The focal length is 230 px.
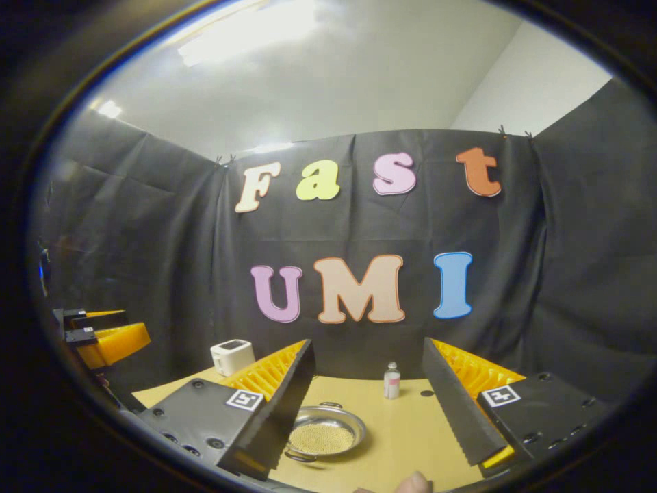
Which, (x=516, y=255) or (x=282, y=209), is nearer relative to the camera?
(x=516, y=255)

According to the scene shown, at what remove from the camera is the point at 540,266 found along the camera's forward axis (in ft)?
1.961

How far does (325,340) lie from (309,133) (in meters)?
2.477

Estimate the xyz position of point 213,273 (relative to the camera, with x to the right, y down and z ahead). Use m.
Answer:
(-0.645, 0.161, 1.096)

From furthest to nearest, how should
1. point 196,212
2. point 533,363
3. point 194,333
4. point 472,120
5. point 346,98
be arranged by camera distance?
point 346,98 > point 472,120 > point 196,212 > point 194,333 > point 533,363

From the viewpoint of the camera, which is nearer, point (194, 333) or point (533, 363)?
point (533, 363)

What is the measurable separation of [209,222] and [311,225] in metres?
0.614

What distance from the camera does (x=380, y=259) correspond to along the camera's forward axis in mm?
873

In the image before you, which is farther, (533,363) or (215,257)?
(215,257)

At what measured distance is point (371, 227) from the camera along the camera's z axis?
910mm

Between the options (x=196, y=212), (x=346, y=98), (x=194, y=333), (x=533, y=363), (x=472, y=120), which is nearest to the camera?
(x=533, y=363)

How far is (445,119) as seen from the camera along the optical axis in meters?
1.913

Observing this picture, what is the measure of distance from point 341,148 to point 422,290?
0.892m

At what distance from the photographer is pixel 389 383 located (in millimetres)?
637

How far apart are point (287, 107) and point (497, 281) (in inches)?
99.04

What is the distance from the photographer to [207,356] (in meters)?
0.888

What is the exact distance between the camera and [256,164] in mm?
1177

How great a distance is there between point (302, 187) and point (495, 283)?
1019mm

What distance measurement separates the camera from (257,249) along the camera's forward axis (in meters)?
1.061

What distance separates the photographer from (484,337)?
660 millimetres

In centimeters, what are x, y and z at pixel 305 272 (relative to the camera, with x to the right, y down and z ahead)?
(-10.4, 12.9, 97.1)

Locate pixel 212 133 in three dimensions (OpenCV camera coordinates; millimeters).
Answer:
(-1538, -1581, 2126)

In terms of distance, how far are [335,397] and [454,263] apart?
789mm
